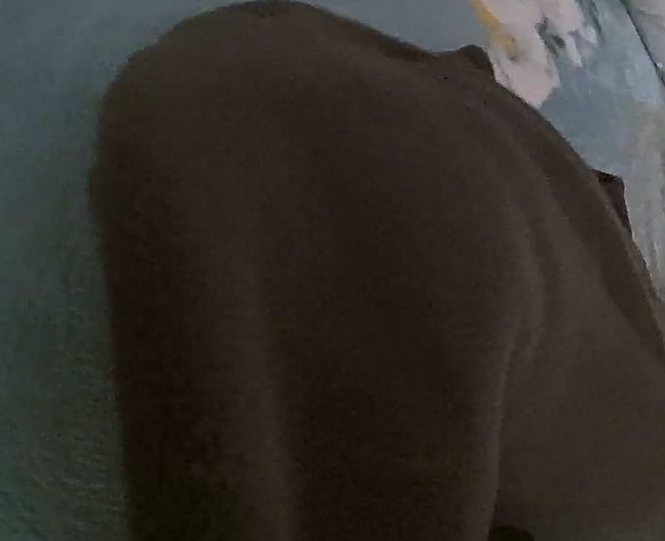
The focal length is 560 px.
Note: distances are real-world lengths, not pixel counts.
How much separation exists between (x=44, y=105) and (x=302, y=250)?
0.078 m

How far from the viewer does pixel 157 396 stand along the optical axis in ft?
0.281

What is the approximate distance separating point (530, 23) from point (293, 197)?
26.5 cm

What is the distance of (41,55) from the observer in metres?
0.123

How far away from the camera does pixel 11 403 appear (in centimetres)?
11.5

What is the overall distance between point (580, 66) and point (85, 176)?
33.8 centimetres

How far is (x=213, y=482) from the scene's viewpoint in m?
0.080

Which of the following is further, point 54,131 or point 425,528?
point 54,131

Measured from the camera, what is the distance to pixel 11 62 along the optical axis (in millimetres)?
118

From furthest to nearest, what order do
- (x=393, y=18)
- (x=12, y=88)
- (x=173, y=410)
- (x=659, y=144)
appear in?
(x=659, y=144) > (x=393, y=18) > (x=12, y=88) > (x=173, y=410)

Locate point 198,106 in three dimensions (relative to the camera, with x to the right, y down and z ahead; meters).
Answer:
(-0.029, -0.036, 0.115)

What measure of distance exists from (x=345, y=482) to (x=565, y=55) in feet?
1.086

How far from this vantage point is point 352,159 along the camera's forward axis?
0.124 meters

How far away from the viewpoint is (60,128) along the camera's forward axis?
127 millimetres

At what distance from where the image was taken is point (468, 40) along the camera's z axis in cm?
24.8

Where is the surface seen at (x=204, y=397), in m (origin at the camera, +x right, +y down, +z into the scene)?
(-0.021, 0.020, 0.087)

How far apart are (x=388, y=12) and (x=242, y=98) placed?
0.120 m

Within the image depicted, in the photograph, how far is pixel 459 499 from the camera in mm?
96

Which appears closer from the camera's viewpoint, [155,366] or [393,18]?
[155,366]

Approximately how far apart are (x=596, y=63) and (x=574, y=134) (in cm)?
9.5

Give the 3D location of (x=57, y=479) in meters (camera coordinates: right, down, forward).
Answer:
(-0.069, 0.050, 0.120)

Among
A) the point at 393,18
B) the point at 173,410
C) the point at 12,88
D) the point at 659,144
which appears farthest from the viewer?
the point at 659,144

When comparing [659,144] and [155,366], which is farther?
[659,144]
